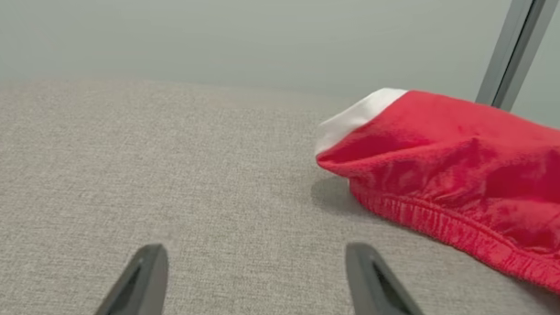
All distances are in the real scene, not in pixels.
Based on this photo, what's the distance between pixel 199,124 and pixel 533,181? Write numbers in words.
=> twenty-three centimetres
Determine the distance from pixel 160,120 to pixel 204,21. Write numbers in words.
=> thirty-eight centimetres
Tell me by how much pixel 149,67 is farther from the camera than pixel 199,124. Write numbers in words.
=> thirty-seven centimetres
Need depth of pixel 10,189 from the camera. Write numbers in words.
=> twenty-six centimetres
